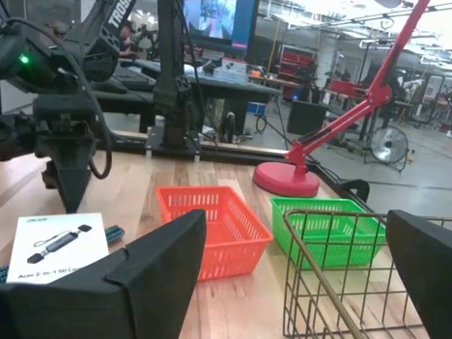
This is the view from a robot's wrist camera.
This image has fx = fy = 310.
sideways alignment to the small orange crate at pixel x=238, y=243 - 4.5 centimetres to the left
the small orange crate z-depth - 35.3 centimetres
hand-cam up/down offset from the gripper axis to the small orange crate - 14.8 centimetres down
